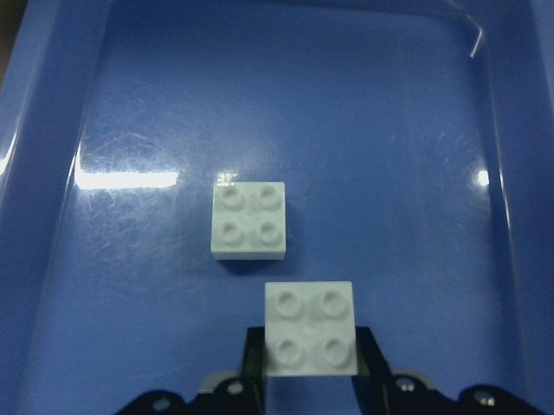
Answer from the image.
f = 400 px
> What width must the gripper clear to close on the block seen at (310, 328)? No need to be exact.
~0.03 metres
